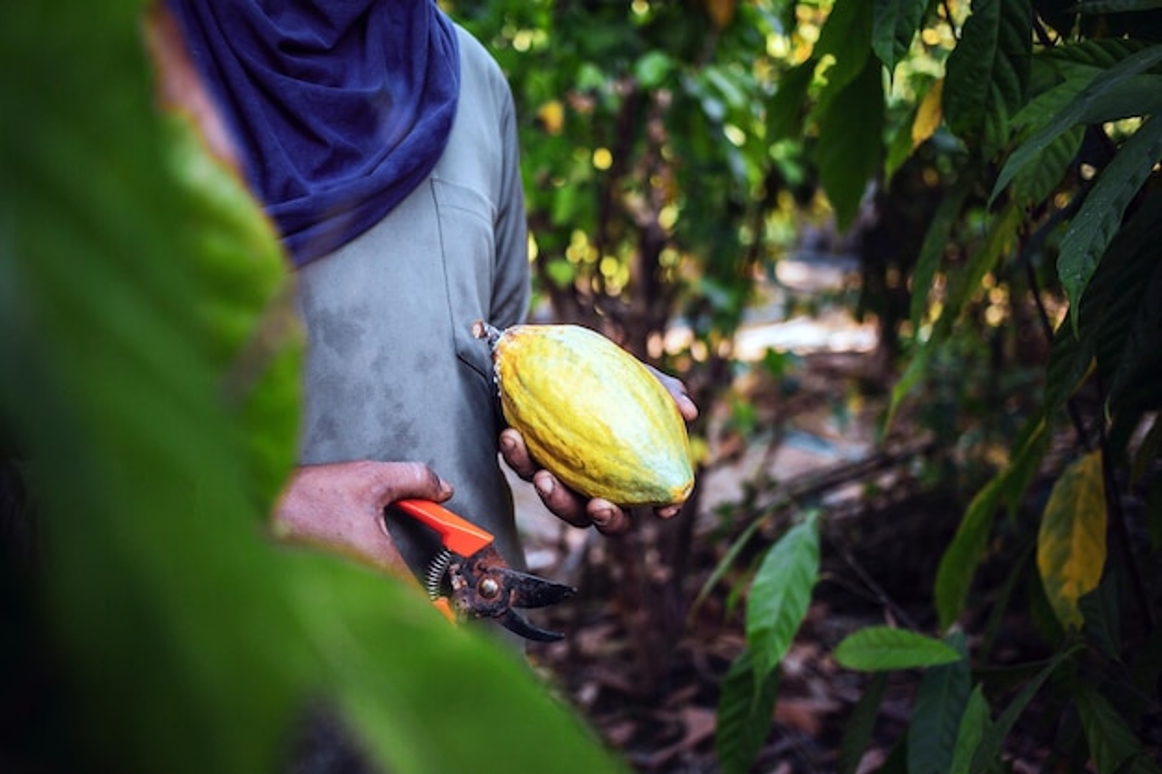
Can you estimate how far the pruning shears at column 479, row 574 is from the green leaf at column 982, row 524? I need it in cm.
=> 47.8
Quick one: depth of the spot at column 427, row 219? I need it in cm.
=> 141.2
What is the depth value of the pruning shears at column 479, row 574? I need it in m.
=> 1.296
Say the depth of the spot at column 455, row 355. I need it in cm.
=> 141.0
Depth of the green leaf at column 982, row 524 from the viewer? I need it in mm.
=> 1520
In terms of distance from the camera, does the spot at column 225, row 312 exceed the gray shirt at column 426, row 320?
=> No
